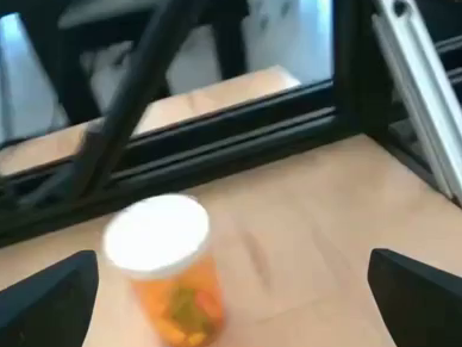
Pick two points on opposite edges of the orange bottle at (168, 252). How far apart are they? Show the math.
Actual size: about 7.3 cm
Opposite edges: (135, 203), (220, 329)
Apparent size = sqrt((220 - 135)^2 + (329 - 203)^2) = 152 px
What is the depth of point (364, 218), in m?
0.228
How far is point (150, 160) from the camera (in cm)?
31.6
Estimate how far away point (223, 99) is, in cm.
40.5
